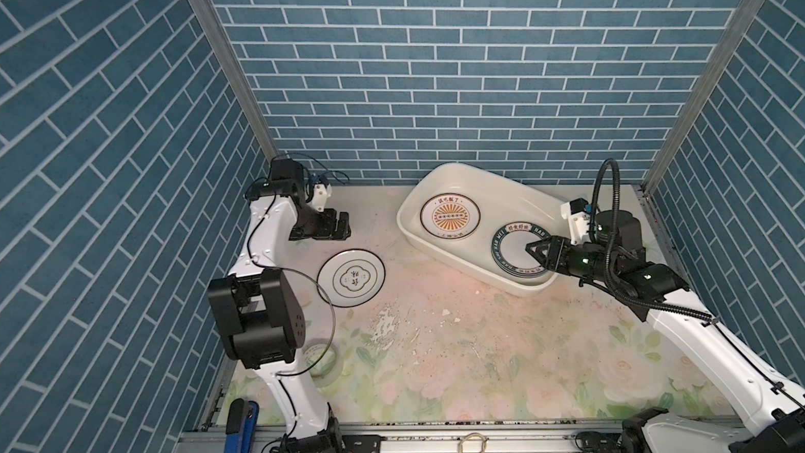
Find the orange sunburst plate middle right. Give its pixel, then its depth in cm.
(447, 216), 113.7 cm
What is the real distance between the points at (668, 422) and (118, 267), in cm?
95.2
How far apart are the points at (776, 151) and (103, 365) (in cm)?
130.0
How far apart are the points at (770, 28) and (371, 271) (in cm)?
107.6
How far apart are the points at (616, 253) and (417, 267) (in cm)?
58.1
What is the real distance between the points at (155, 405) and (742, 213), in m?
1.28
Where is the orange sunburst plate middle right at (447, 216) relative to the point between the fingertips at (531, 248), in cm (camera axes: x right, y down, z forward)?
-18.2, -7.1, 35.3
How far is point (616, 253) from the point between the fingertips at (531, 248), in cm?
21.9
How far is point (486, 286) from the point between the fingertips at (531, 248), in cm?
25.5
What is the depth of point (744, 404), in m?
0.44
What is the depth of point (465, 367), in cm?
87.0
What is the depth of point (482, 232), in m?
1.11
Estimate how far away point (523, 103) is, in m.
1.03
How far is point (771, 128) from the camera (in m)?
0.79
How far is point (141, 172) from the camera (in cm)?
67.8
